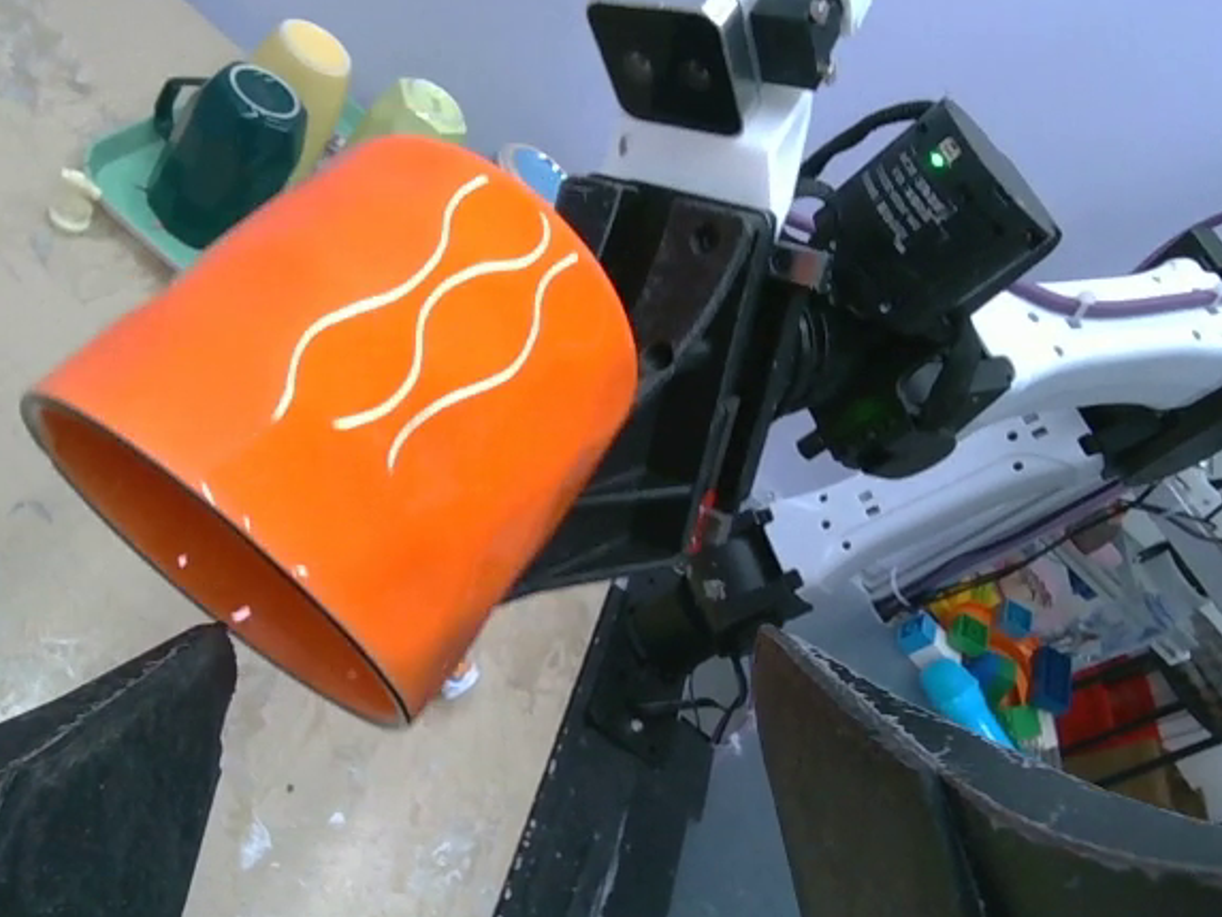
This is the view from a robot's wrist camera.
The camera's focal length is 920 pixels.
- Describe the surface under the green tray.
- a worn beige tabletop
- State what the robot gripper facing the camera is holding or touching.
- an orange mug
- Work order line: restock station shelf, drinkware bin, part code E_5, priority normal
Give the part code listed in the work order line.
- E_5
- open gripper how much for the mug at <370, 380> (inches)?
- Around 4.0 in across.
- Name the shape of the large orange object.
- cylindrical
